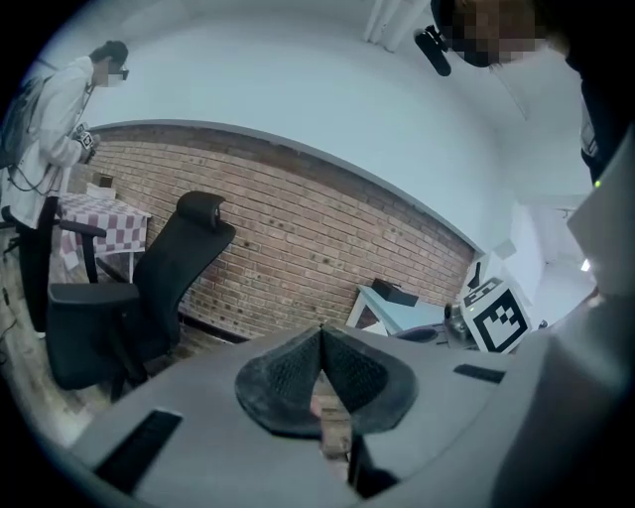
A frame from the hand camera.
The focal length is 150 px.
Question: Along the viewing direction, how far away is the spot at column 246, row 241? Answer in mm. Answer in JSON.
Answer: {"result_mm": 873}

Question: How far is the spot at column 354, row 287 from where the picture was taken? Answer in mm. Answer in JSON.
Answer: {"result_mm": 1018}

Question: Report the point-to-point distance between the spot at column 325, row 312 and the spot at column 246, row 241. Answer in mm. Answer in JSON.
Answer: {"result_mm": 712}

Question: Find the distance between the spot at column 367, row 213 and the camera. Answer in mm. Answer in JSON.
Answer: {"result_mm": 948}

